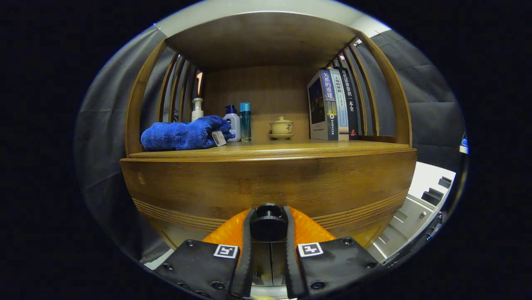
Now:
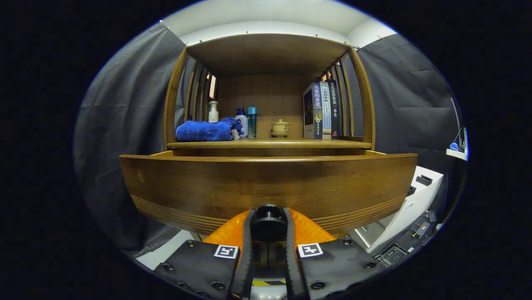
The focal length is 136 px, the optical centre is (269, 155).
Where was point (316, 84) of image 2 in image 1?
[325, 72]
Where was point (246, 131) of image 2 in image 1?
[238, 133]
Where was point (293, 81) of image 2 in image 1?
[294, 73]
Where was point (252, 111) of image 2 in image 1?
[245, 108]
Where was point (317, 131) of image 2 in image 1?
[331, 130]
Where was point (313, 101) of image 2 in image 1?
[323, 91]
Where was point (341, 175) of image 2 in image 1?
moved
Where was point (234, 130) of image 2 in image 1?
[218, 132]
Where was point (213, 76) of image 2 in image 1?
[199, 71]
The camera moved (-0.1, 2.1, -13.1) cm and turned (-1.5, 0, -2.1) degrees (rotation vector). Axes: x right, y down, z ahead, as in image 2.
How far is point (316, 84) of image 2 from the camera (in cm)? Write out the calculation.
In image 1: (325, 72)
Lens distortion: too large to triangulate
Estimated depth ≈ 43.1 cm
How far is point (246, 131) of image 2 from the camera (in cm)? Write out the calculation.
In image 1: (238, 133)
Lens distortion: small
Corrected for the turn = (238, 133) rotated by (1.5, 0, 2.1) degrees = (239, 128)
Parallax in x = 239 - 246 = -7 px, too small to triangulate
Estimated depth ≈ 57.1 cm
